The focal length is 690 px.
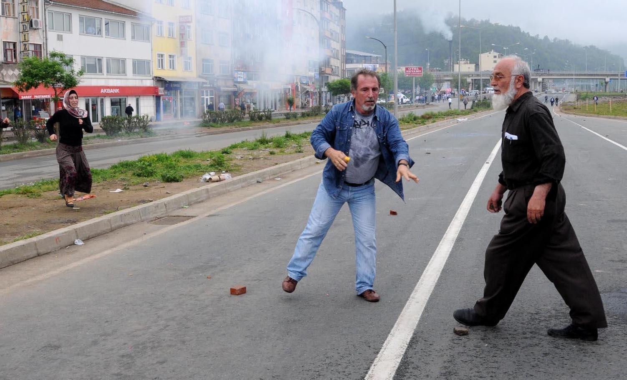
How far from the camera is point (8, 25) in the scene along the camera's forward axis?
38219 mm

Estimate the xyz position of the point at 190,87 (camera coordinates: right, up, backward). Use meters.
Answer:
(-9.35, 7.85, -52.31)

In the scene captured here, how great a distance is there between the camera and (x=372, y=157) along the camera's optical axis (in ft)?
16.9

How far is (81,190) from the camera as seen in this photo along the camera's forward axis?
10055 mm

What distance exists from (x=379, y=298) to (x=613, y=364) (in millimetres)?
1782

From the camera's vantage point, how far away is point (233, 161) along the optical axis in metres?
16.5

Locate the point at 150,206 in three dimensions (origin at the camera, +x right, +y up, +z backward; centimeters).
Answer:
(-223, -23, -937)

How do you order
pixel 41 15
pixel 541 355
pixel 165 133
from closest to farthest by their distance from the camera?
pixel 541 355 → pixel 165 133 → pixel 41 15

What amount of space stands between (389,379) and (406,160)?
66.8 inches

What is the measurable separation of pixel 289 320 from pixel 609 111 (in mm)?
58733

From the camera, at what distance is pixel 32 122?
26.8 metres

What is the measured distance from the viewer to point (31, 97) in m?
38.9

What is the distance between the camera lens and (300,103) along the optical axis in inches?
2950

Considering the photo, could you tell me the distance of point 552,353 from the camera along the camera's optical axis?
403 cm

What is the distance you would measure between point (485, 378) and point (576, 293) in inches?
32.7

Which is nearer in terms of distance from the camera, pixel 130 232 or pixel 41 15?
pixel 130 232

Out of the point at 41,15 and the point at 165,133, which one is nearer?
the point at 165,133

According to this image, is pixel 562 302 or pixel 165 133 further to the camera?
pixel 165 133

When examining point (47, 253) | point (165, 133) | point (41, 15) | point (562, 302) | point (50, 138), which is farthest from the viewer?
point (41, 15)

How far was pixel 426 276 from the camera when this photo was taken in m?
5.85

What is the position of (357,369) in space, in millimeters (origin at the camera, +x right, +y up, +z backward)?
(247, -1004, -3840)

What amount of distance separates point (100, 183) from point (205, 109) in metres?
38.0

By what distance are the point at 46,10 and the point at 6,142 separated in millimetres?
14857
